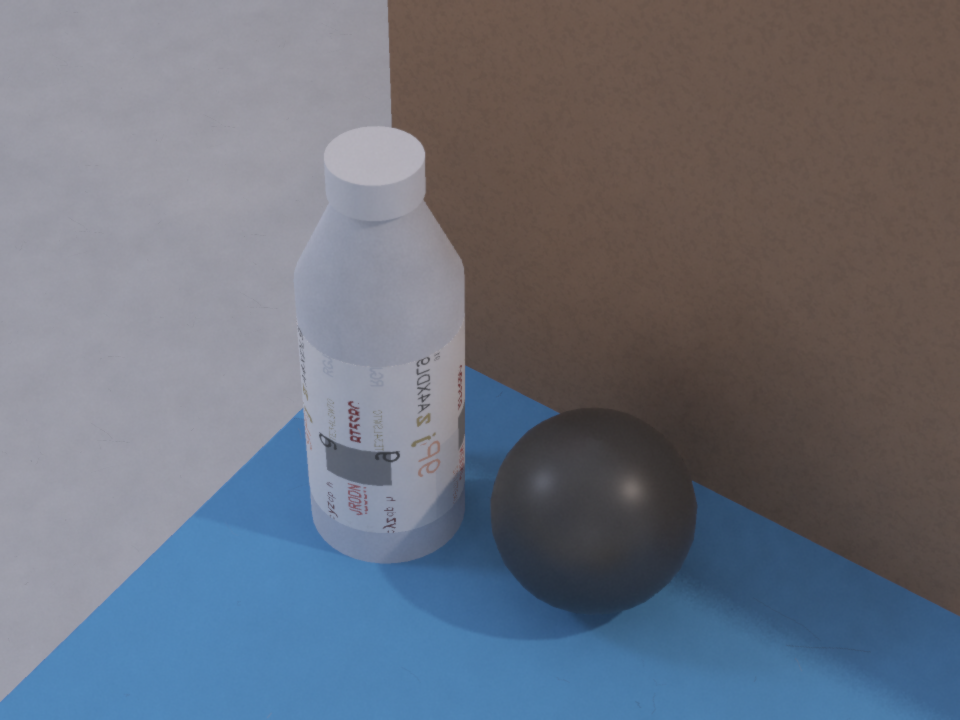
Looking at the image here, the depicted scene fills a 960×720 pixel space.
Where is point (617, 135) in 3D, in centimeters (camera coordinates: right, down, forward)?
(4.4, -7.1, 61.7)

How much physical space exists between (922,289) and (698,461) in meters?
0.131

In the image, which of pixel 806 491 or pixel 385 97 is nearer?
pixel 806 491

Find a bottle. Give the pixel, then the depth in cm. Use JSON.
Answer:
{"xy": [382, 355], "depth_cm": 59.4}

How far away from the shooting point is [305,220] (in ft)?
6.768

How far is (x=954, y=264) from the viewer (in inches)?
22.11

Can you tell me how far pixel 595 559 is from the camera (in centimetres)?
59.8

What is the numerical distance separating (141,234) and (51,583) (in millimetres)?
487

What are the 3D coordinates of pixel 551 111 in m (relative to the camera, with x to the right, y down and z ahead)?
(0.023, -0.080, 0.629)

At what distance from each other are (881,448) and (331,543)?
0.611 ft

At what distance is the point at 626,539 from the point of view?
0.598m

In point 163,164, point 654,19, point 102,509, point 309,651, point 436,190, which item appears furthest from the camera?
point 163,164

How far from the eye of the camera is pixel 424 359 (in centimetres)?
60.1

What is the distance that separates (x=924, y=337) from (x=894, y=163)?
0.194ft

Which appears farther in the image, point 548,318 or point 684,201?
point 548,318

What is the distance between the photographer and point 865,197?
22.38 inches

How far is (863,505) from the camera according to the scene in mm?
640

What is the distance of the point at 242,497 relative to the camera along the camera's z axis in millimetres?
680
